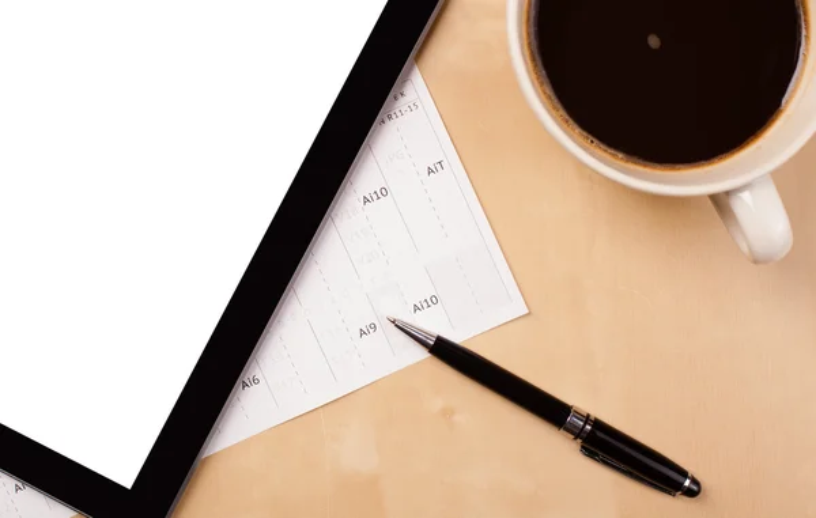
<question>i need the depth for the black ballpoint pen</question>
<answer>479mm.</answer>
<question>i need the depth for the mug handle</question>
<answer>The camera is 407mm from the mug handle.</answer>
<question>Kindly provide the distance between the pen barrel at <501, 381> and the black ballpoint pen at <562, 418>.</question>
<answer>Roughly 28mm in a straight line.</answer>
